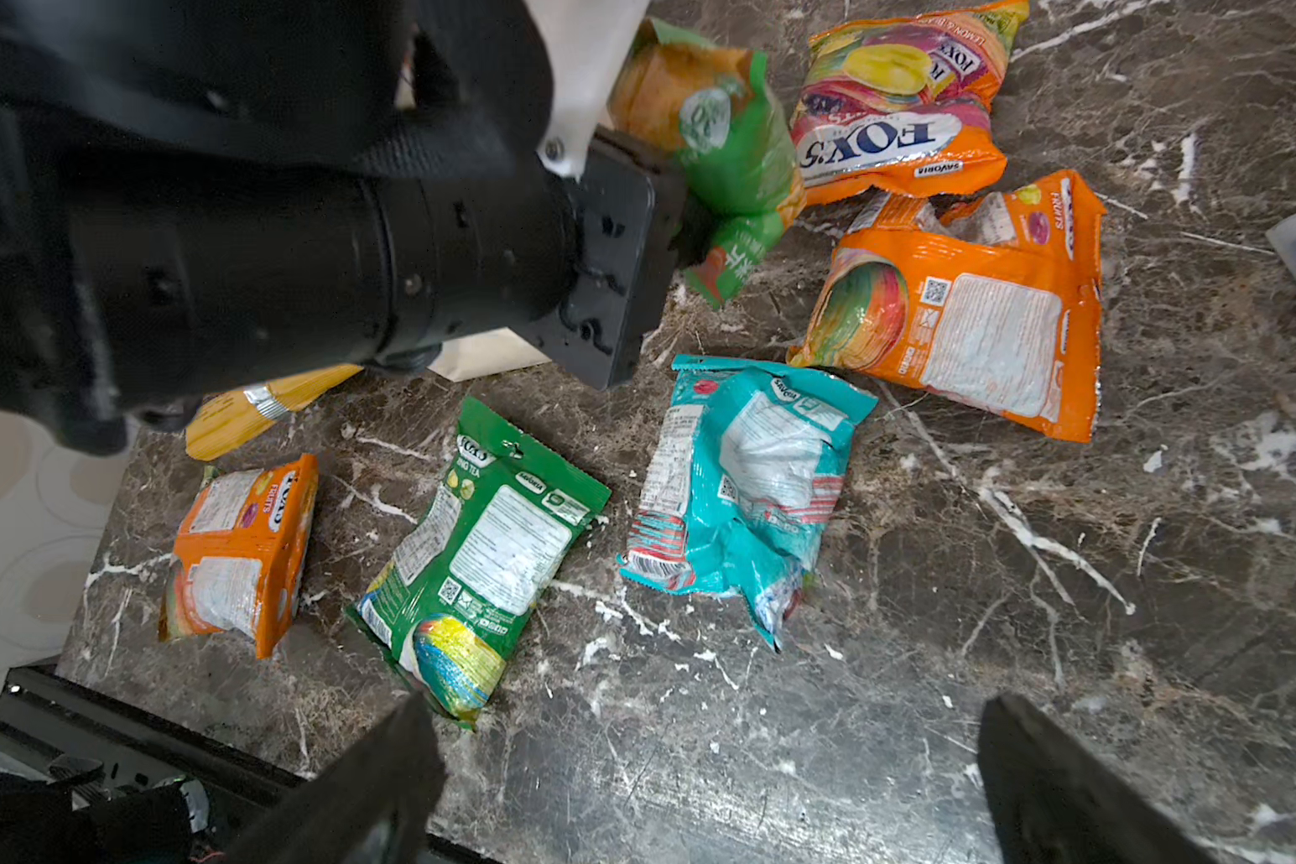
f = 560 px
### In image terms, which way, right or left, should the gripper shift to go from the orange packet at pixel [961, 309] over to the slippery teal packet at pixel [754, 442]?
Left.

### Always grabbing the leftmost remaining item in view, which of the slippery teal packet at pixel [754, 442] or the orange packet at pixel [961, 309] gets picked second?
The orange packet.

